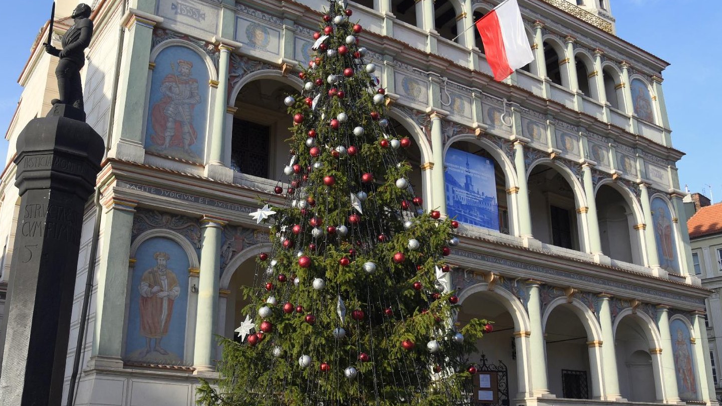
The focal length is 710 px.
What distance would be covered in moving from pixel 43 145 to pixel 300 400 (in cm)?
438

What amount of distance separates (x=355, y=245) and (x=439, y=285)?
1140 millimetres

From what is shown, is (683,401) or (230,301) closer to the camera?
(230,301)

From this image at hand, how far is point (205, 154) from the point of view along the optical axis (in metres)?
14.5

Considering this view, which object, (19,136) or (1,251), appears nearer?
(19,136)

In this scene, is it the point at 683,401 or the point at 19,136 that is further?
the point at 683,401

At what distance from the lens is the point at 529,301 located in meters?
18.7

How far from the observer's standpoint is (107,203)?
13175 millimetres

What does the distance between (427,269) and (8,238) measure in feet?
53.2

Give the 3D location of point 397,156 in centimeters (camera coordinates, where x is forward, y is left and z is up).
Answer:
(1031, -52, 67)

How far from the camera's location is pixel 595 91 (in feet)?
78.2

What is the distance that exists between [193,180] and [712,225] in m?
39.9

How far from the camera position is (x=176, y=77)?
1472 cm

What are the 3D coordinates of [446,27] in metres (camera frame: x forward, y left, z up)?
(22.98, -2.71, 5.58)

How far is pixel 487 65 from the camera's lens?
20826 mm

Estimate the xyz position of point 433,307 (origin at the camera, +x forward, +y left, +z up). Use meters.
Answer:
(8.29, -0.84, -1.21)

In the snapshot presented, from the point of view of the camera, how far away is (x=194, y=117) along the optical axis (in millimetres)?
14683

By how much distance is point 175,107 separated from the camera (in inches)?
572

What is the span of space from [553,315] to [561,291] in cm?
278

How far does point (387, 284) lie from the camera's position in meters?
8.54

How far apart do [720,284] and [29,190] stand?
140 ft

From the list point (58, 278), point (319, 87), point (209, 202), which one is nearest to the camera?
point (58, 278)

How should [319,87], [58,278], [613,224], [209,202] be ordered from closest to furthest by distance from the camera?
1. [58,278]
2. [319,87]
3. [209,202]
4. [613,224]
